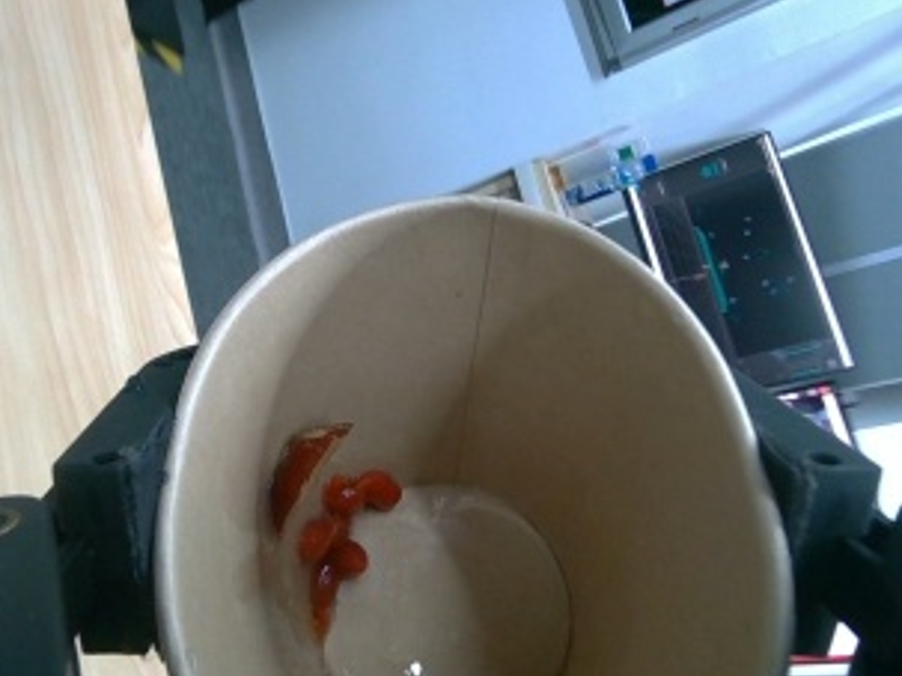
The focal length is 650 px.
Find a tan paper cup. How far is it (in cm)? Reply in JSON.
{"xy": [456, 326], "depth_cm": 10.5}
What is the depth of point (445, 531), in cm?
12.4
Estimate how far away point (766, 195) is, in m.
1.57
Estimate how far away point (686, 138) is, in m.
1.48
